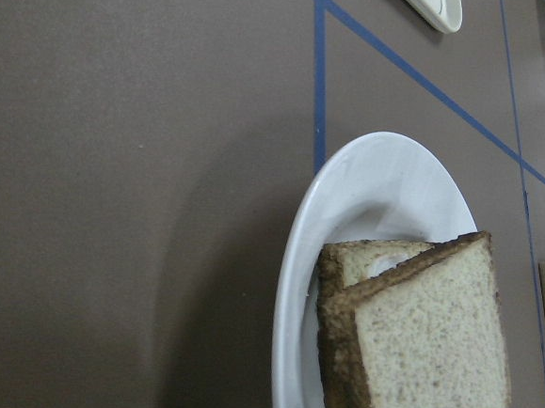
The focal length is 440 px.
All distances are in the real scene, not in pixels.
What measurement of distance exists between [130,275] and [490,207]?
383 mm

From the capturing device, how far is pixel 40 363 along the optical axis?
4.89 inches

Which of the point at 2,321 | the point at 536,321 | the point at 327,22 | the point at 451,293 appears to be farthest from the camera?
the point at 536,321

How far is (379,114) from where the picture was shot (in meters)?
0.295

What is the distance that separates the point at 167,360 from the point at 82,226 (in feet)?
0.181

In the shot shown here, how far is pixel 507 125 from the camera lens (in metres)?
0.514

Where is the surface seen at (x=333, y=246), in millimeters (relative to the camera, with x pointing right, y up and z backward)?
(24, -17, -169)

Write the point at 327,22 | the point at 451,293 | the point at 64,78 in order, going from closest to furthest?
the point at 64,78
the point at 451,293
the point at 327,22

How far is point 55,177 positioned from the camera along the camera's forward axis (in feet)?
0.444

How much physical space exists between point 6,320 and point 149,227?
0.173 ft

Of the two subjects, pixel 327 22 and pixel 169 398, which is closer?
pixel 169 398

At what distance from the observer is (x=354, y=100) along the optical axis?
10.78 inches

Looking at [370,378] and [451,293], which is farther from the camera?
[451,293]

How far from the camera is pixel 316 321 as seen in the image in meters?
0.161

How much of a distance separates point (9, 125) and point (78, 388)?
8.2cm

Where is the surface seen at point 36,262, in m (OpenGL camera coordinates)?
(-0.070, -0.017, -0.128)

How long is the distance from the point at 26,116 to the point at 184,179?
2.30 inches

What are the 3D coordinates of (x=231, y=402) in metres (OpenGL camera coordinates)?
(-0.016, -0.078, -0.170)

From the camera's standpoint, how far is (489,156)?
0.449m

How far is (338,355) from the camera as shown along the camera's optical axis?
14.1 cm

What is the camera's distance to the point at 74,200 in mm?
139

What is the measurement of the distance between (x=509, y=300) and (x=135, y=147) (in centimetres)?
40.7

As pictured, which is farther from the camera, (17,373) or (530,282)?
(530,282)
